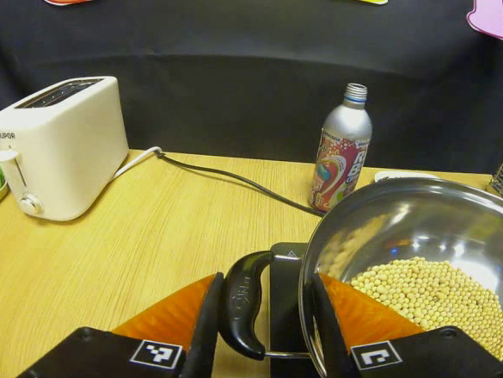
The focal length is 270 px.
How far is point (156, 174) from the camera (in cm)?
38.7
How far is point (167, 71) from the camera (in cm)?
48.0
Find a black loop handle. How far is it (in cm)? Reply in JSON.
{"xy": [241, 290], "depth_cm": 12.7}
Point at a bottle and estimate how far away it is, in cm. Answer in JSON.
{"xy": [348, 129], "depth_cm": 28.4}
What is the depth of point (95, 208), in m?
0.297
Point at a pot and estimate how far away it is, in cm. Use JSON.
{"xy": [436, 219], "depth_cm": 21.9}
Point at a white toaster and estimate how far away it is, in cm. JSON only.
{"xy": [58, 131], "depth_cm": 22.4}
